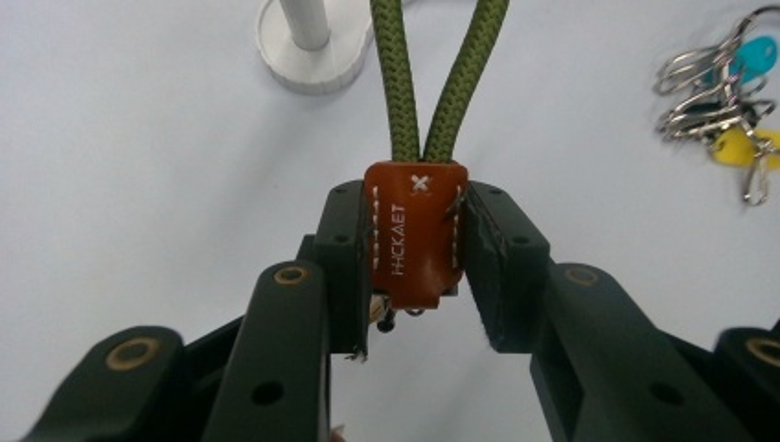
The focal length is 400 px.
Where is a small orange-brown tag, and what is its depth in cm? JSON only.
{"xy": [414, 190], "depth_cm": 10.0}
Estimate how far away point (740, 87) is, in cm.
22.8
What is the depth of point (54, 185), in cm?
21.2
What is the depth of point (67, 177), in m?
0.213
